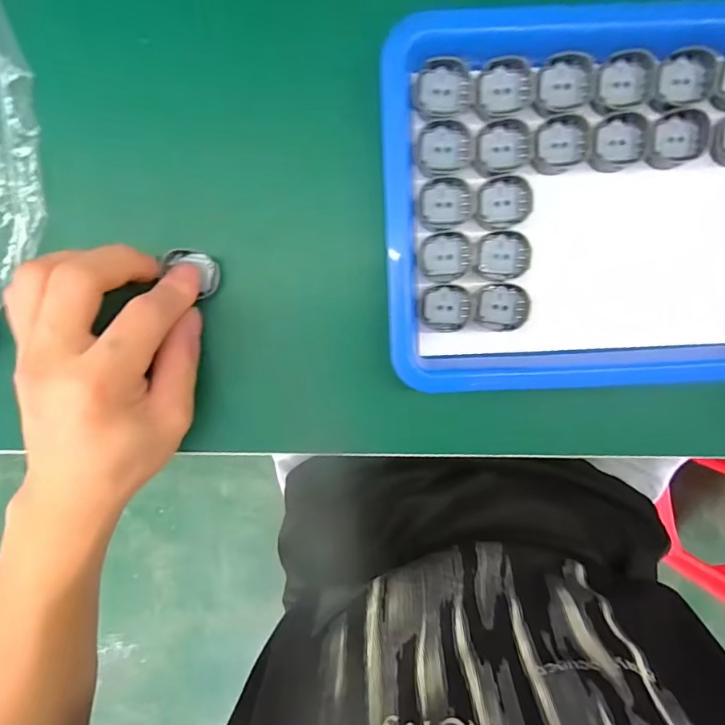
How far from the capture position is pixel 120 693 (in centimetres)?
106.5

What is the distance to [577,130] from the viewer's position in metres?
0.247

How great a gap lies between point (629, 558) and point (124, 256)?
0.391m

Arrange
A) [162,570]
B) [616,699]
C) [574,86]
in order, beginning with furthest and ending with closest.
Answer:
[162,570] → [574,86] → [616,699]

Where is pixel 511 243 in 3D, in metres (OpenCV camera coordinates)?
(0.077, -0.061, 0.253)

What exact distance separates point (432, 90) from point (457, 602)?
0.898 ft

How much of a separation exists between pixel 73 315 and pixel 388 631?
216mm

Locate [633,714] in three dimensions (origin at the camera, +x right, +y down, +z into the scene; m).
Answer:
(0.123, 0.161, 0.209)

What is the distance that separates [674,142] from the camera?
248 mm

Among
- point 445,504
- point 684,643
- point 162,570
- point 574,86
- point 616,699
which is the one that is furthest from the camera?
point 162,570

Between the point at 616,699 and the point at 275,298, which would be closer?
the point at 616,699

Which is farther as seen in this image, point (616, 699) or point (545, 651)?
point (545, 651)

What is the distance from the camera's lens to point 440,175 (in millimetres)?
250

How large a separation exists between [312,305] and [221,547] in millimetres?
937

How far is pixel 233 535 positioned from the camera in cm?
107.0

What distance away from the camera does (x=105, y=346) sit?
8.15 inches

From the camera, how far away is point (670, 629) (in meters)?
0.284

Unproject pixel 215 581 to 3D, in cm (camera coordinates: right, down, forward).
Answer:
(-33.8, 50.2, 107.9)

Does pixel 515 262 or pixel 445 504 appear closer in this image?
pixel 515 262

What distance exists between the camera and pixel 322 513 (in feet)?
1.351

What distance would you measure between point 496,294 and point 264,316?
0.443ft

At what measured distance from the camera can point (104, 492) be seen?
0.224 metres
